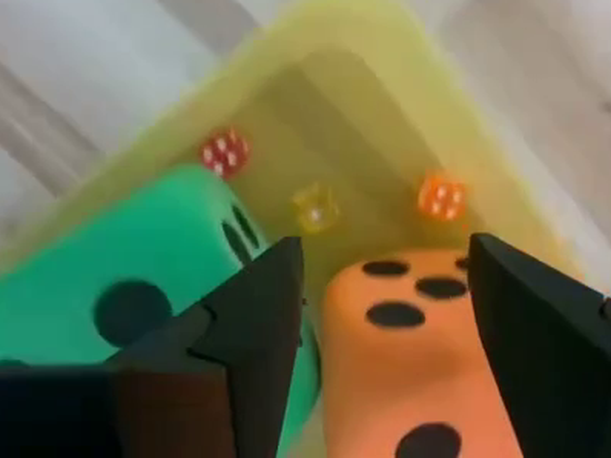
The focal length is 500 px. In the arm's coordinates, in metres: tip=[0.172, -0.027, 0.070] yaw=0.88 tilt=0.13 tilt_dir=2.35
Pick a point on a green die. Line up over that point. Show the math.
Green die: at (123, 308)
Where the gripper would land: (374, 176)
Offset right in the picture ≈ -0.061 m
Offset up in the picture ≈ -0.011 m
Picture right, in the arm's axes = (cos(yaw), sin(yaw)) = (cos(0.88), sin(0.88)) = (0.637, 0.771)
Picture up, in the arm's axes = (-sin(yaw), cos(yaw)) = (-0.771, 0.637)
Move = offset right · picture right + offset up · picture up = -0.061 · (0.637, 0.771) + (-0.011) · (-0.771, 0.637) = (-0.030, -0.054) m
Target = tip + move = (0.172, -0.027) + (-0.030, -0.054) = (0.142, -0.081) m
Distance to move = √((-0.030)² + (-0.054)²) = 0.062 m
Lined up to begin with (within 0.02 m)? 0.062 ≥ 0.02, so no
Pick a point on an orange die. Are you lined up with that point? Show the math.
Orange die: at (407, 351)
Where the gripper would land: (374, 176)
Offset right in the picture ≈ 0.004 m
Offset up in the picture ≈ -0.030 m
Picture right, in the arm's axes = (cos(yaw), sin(yaw)) = (cos(0.88), sin(0.88)) = (0.637, 0.771)
Picture up, in the arm's axes = (-sin(yaw), cos(yaw)) = (-0.771, 0.637)
Move = offset right · picture right + offset up · picture up = 0.004 · (0.637, 0.771) + (-0.030) · (-0.771, 0.637) = (0.026, -0.016) m
Target = tip + move = (0.172, -0.027) + (0.026, -0.016) = (0.198, -0.043) m
Distance to move = √(0.026² + (-0.016)²) = 0.031 m
Lined up (within 0.02 m)? 0.031 ≥ 0.02, so no
